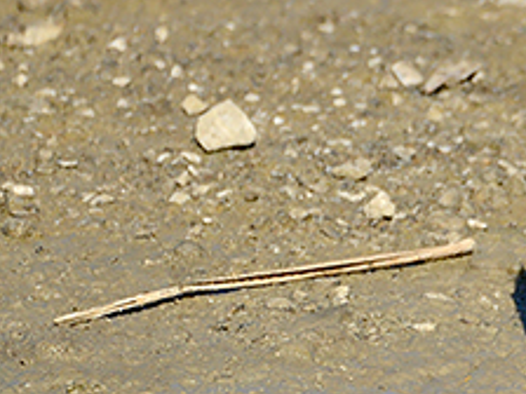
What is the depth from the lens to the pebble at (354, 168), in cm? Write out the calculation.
Edge pixels: (332, 174), (371, 163)
Actual size parallel to the image plane ≈ 22.1 cm
Size in pixels = √((371 − 332)² + (174 − 163)²) = 41 px
Focal length ≈ 3100 px
Depth = focal length × actual size ÷ size in pixels = 3100 × 22.1 ÷ 41 = 1671.0 cm
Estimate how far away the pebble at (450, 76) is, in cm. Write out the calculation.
Edge pixels: (420, 88), (480, 66)
Actual size parallel to the image plane ≈ 39.9 cm
Size in pixels = √((480 − 420)² + (88 − 66)²) = 64 px
Depth = focal length × actual size ÷ size in pixels = 3100 × 39.9 ÷ 64 = 1932.7 cm
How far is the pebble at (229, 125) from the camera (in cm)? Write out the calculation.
Edge pixels: (193, 131), (257, 131)
Actual size parallel to the image plane ≈ 35.8 cm
Size in pixels = 257 − 193 = 64 px
Depth = focal length × actual size ÷ size in pixels = 3100 × 35.8 ÷ 64 = 1734.1 cm
